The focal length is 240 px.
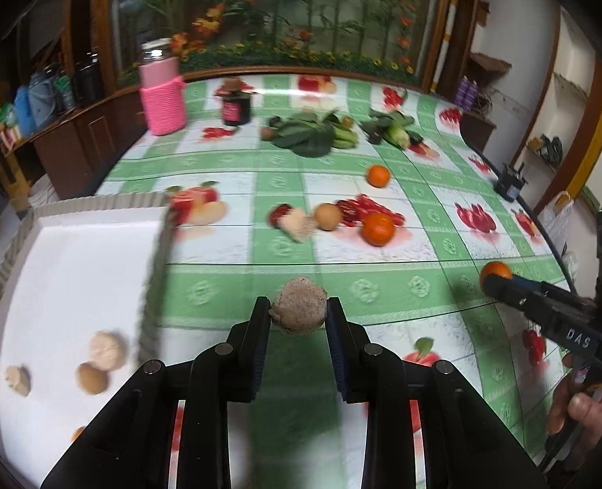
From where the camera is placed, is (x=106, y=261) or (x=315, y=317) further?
(x=106, y=261)

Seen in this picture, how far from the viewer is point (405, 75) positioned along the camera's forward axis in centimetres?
104.8

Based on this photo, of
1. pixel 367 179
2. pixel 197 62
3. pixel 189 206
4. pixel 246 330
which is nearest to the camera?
pixel 246 330

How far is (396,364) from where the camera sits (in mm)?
68

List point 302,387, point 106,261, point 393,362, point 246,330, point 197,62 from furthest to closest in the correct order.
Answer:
1. point 197,62
2. point 106,261
3. point 302,387
4. point 246,330
5. point 393,362

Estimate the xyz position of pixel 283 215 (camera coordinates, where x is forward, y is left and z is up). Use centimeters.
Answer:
(21.4, 1.5, 2.6)

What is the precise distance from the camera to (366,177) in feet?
1.011

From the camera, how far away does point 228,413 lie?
12.3cm

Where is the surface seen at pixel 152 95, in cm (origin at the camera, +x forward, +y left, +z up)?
(28.9, 24.9, 25.5)

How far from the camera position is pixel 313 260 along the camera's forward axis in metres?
0.213

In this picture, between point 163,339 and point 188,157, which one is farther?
point 188,157

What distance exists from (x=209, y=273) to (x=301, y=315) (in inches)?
4.53

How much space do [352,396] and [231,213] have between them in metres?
0.213

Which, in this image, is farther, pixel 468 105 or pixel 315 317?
pixel 468 105

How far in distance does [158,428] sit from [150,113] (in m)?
0.456

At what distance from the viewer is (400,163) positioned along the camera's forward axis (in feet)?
1.159

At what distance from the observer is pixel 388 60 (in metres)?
1.009

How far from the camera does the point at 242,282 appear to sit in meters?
0.191

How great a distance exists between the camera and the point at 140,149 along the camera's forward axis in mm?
325

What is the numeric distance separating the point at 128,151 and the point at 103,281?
0.280m

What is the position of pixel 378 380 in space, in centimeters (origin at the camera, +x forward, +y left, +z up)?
(6.2, -2.4, -4.1)

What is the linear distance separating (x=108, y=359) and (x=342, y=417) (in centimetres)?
16.5

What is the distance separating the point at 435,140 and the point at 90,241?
66.8 centimetres
